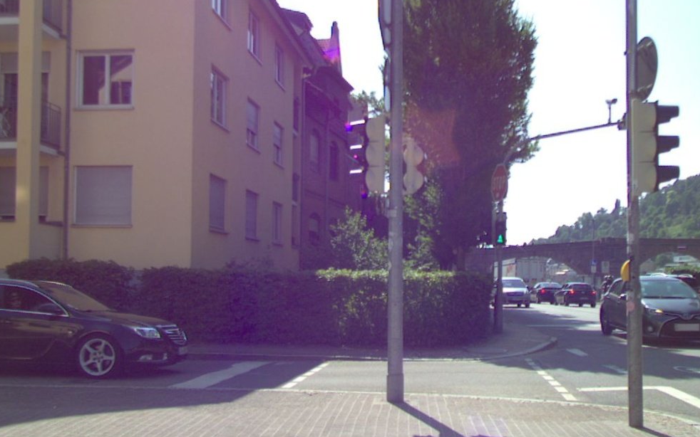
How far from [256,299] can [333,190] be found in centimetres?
1877

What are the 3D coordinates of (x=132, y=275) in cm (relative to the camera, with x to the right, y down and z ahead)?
(-489, 127, 1614)

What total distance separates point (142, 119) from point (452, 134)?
7.94 metres

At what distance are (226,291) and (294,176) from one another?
1326 centimetres

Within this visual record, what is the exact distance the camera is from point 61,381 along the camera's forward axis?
10.2 m

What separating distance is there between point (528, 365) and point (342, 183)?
75.9ft

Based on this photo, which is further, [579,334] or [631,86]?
[579,334]

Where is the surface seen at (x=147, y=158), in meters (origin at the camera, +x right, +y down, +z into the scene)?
(-4.84, -1.38, 17.33)

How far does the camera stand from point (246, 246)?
71.3 ft

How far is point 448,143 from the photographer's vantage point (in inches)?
760

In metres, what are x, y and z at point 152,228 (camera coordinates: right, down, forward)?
(-4.71, 0.25, 17.18)

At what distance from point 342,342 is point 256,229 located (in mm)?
8653

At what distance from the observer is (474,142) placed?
63.8 ft

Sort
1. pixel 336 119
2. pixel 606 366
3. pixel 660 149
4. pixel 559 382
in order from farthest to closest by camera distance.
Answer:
pixel 336 119 → pixel 606 366 → pixel 559 382 → pixel 660 149

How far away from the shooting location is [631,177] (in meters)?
6.63

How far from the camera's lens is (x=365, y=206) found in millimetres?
40741

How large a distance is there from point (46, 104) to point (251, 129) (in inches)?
248

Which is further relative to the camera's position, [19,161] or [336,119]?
[336,119]

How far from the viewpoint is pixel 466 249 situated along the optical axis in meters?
19.6

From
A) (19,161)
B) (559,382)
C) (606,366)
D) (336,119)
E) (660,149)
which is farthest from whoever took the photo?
(336,119)

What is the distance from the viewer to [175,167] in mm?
17230

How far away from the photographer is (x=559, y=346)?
15.3 meters
